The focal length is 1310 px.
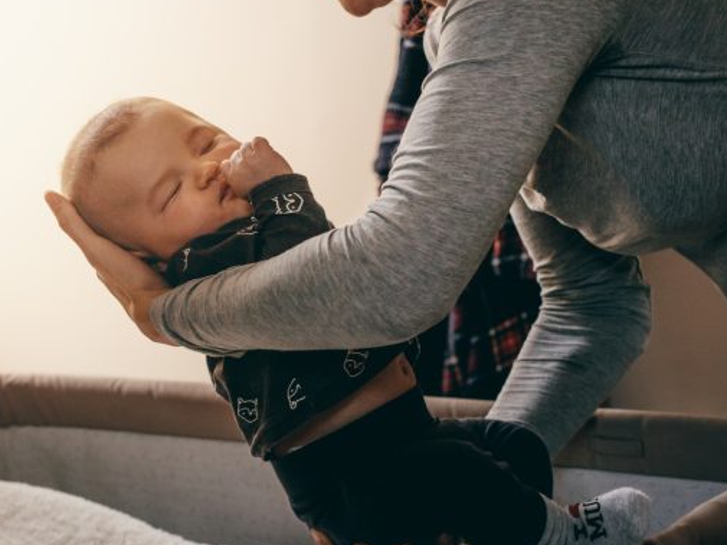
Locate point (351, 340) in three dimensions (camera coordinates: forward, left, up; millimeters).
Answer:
(957, 9, -49)

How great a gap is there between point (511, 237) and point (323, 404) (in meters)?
0.84

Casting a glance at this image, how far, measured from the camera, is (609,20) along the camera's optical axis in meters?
0.95

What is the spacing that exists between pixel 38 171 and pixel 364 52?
0.76 meters

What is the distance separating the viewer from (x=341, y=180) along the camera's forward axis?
235 cm

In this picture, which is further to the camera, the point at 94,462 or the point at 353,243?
the point at 94,462

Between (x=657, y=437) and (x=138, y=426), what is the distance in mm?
753

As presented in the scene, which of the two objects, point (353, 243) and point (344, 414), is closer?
point (353, 243)

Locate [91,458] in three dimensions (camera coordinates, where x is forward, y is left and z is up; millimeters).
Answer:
(1965, 415, -284)

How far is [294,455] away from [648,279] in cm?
102

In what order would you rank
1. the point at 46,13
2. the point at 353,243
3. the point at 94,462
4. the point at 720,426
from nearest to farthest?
1. the point at 353,243
2. the point at 720,426
3. the point at 94,462
4. the point at 46,13

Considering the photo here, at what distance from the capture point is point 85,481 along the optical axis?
1.97 metres

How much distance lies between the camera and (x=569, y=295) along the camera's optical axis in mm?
1425

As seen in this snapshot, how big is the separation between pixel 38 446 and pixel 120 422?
0.51ft

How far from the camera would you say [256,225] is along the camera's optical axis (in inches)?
49.9

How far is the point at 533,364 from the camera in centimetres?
145

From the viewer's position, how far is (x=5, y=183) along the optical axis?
2.67 metres

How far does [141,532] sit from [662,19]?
3.29 ft

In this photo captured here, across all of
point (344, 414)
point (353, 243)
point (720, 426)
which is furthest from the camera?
point (720, 426)

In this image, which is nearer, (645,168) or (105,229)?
(645,168)

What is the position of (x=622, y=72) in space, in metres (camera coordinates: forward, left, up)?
(0.99, -0.19, 0.15)

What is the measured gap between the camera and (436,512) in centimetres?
121

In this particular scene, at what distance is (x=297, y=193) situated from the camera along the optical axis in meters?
1.29
